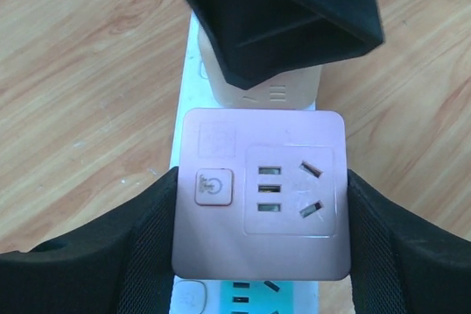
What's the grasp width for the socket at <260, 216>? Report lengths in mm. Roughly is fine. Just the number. 57
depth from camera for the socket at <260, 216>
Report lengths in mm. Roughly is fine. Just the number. 125
